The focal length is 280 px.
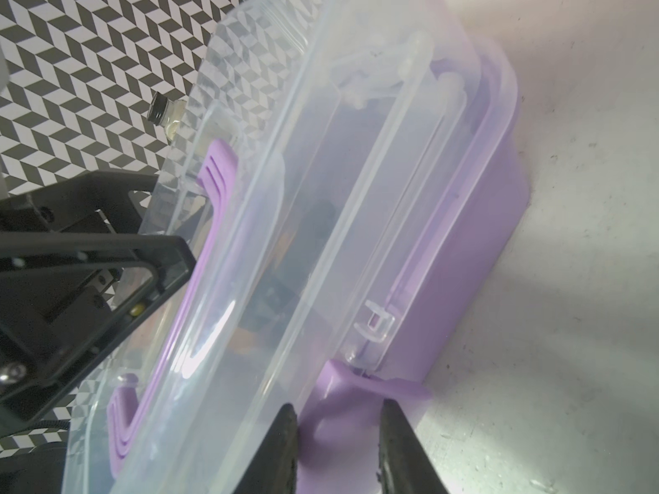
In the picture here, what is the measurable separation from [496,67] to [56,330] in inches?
7.00

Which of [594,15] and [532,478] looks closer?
[532,478]

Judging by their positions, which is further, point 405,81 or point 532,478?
point 532,478

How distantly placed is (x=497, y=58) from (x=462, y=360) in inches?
4.76

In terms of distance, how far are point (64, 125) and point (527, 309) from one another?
65.1 centimetres

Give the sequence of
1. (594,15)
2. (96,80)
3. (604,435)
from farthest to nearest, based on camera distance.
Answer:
(96,80) → (594,15) → (604,435)

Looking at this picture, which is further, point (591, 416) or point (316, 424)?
point (591, 416)

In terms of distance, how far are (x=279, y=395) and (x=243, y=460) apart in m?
0.025

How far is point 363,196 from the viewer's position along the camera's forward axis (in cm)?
8.2

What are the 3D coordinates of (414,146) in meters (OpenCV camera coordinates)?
(0.024, -0.027, 0.086)

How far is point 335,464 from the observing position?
0.086 m

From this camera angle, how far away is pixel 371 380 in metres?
0.094

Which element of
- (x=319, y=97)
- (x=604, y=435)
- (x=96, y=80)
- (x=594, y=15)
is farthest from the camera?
(x=96, y=80)

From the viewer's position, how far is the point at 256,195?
0.074 meters

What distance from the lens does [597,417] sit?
112mm

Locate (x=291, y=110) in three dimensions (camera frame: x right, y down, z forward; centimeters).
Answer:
(-1.0, -3.3, 7.2)

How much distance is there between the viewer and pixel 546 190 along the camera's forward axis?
14.5 cm

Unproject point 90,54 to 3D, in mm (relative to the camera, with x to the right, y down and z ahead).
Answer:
(-402, -301, 449)

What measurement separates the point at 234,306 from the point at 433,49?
88mm

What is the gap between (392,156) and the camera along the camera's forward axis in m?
0.083

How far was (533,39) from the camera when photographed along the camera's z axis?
0.170m

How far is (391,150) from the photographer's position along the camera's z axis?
0.270 ft

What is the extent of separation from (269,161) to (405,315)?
0.212 feet
